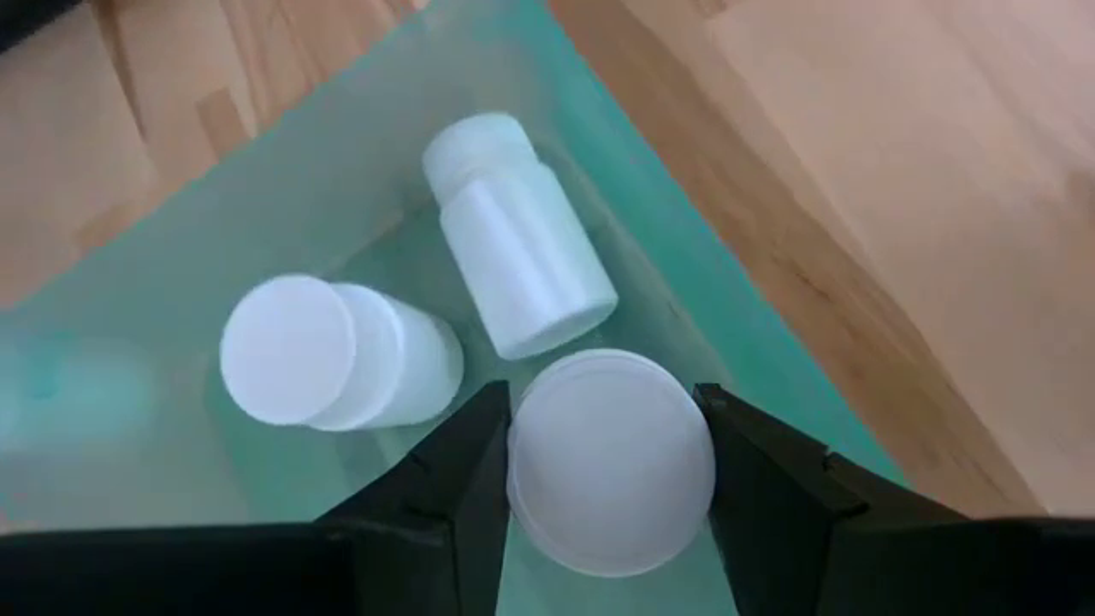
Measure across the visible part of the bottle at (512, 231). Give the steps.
Physical size ≈ 3.8 cm
Opposite edges: (456, 260), (569, 203)
Apparent size = sqrt((569 - 456)^2 + (260 - 203)^2) = 127 px
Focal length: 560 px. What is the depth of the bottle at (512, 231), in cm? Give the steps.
Distance = focal length * physical size / apparent size = 560 * 3.8 / 127 = 16.8 cm
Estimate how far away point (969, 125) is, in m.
0.181
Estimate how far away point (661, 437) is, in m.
0.092
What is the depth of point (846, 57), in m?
0.192
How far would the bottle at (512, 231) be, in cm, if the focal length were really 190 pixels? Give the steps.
Distance = focal length * physical size / apparent size = 190 * 3.8 / 127 = 5.7 cm
